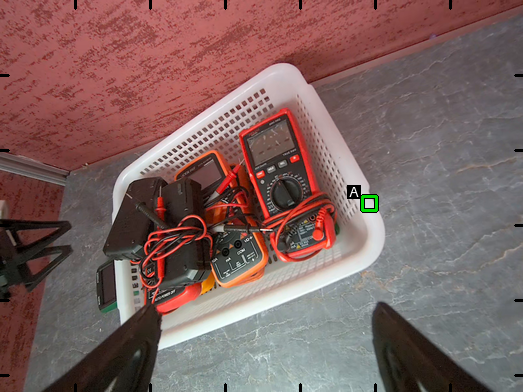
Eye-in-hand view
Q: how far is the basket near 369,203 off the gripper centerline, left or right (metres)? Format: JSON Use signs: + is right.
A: {"right_m": 0.104}
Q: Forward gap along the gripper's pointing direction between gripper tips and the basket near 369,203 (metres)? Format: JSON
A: {"value_m": 0.126}
